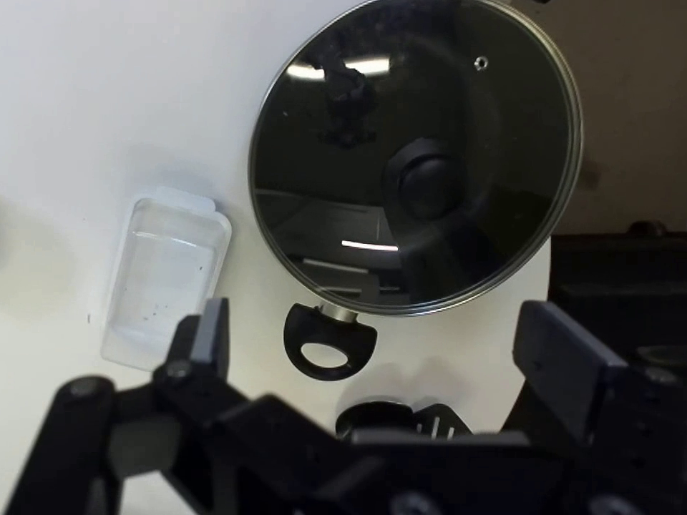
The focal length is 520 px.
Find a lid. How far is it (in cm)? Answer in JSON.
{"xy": [328, 179], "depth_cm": 49.7}
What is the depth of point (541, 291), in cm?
57.3
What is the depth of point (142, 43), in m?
0.465
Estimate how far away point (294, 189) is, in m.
0.485
